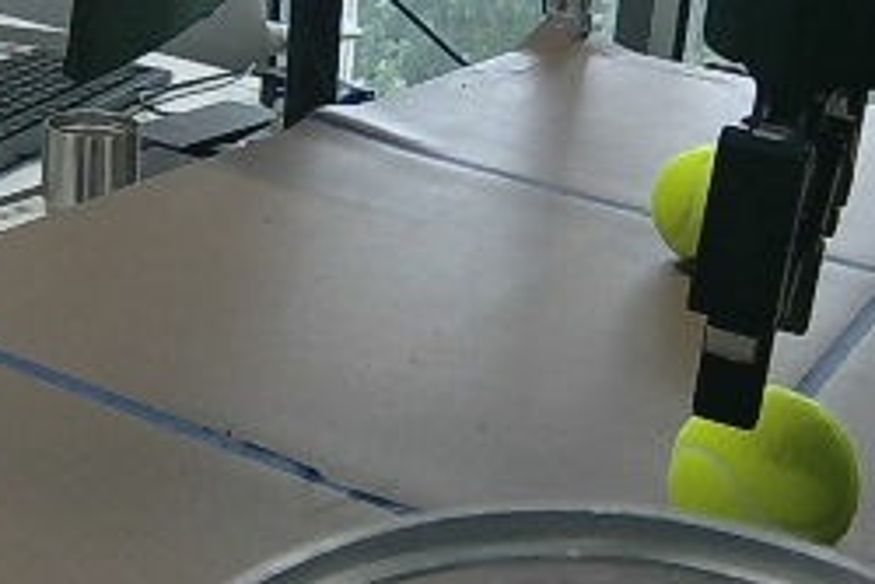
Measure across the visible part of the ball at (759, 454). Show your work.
Physical size ≈ 6.6 cm
Opposite edges: (676, 435), (860, 477)
Apparent size = √((860 - 676)² + (477 - 435)²) = 189 px
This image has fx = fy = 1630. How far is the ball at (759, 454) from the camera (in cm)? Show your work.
Distance from the camera = focal length · physical size / apparent size = 1630 · 6.6 / 189 = 56.9 cm
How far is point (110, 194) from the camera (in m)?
0.913
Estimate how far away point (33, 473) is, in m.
0.609
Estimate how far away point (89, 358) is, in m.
0.707
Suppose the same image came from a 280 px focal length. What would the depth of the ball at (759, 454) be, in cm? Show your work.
Distance from the camera = focal length · physical size / apparent size = 280 · 6.6 / 189 = 9.8 cm
